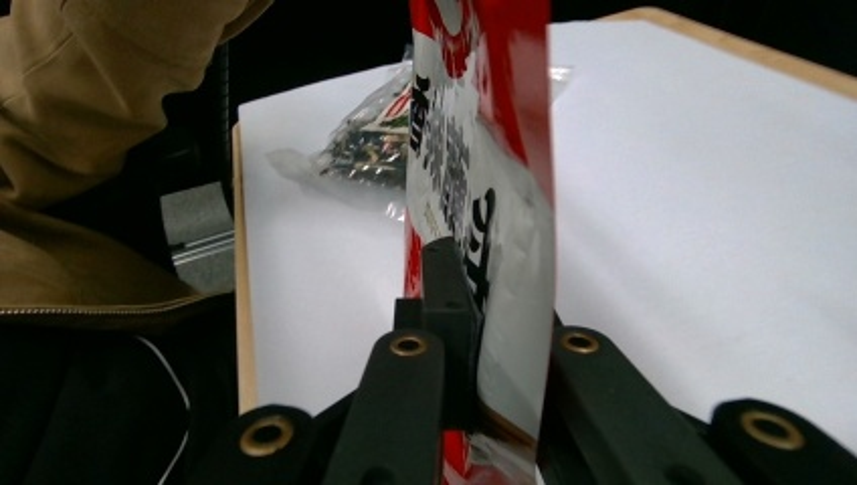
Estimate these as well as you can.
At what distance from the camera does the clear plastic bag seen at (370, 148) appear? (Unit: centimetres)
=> 36.8 centimetres
